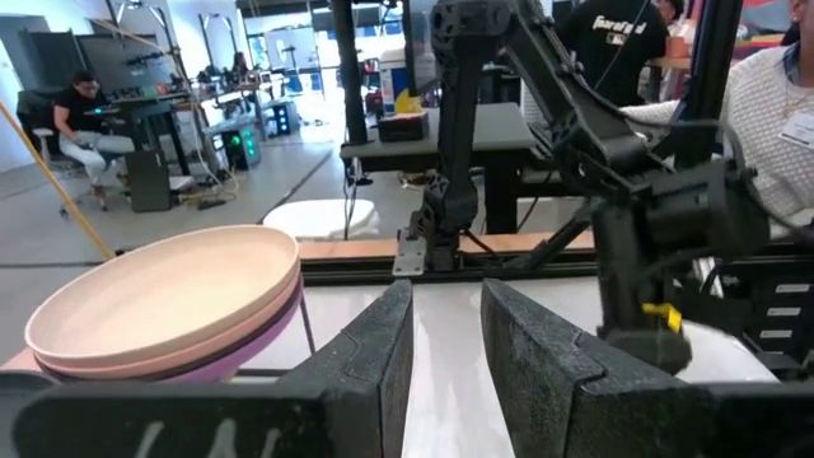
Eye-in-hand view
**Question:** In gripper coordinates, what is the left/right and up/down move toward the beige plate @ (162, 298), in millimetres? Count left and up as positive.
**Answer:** +222, -115

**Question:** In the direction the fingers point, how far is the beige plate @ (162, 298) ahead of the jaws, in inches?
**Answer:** 8.3

